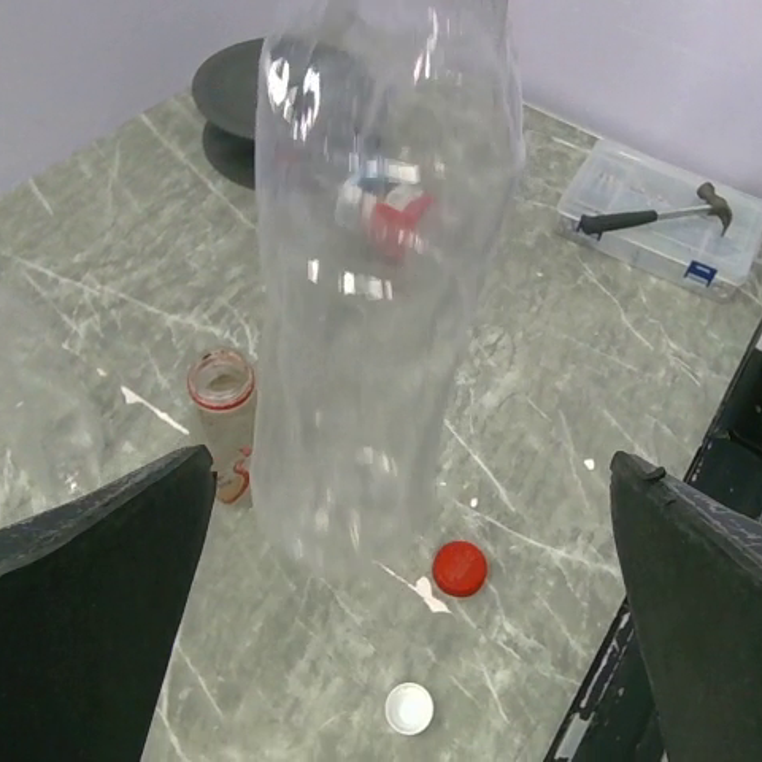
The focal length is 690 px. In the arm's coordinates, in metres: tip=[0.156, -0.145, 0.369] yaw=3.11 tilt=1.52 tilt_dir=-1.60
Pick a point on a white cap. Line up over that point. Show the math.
White cap: at (408, 707)
Where the gripper would land: (377, 744)
Offset right in the picture ≈ 0.018 m
Offset up in the picture ≈ 0.021 m
Picture right, in the arm's axes = (cos(yaw), sin(yaw)) = (cos(3.11), sin(3.11)) = (-1.000, 0.032)
Picture up, in the arm's axes = (-sin(yaw), cos(yaw)) = (-0.032, -1.000)
Move = offset right × picture right + offset up × picture up = 0.018 × (-1.000, 0.032) + 0.021 × (-0.032, -1.000) = (-0.019, -0.020) m
Target = tip + move = (0.156, -0.145) + (-0.019, -0.020) = (0.137, -0.165) m
Distance to move = √((-0.019)² + (-0.020)²) = 0.028 m
Lined up before moving (within 0.02 m)? 0.028 ≥ 0.02, so no
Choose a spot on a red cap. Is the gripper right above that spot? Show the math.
Red cap: at (461, 562)
Where the gripper would land: (377, 744)
Offset right in the picture ≈ 0.053 m
Offset up in the picture ≈ 0.121 m
Picture right, in the arm's axes = (cos(yaw), sin(yaw)) = (cos(3.11), sin(3.11)) = (-1.000, 0.032)
Picture up, in the arm's axes = (-sin(yaw), cos(yaw)) = (-0.032, -1.000)
Move = offset right × picture right + offset up × picture up = 0.053 × (-1.000, 0.032) + 0.121 × (-0.032, -1.000) = (-0.057, -0.119) m
Target = tip + move = (0.156, -0.145) + (-0.057, -0.119) = (0.099, -0.264) m
Distance to move = √((-0.057)² + (-0.119)²) = 0.132 m
Lined up (within 0.02 m)? 0.132 ≥ 0.02, so no
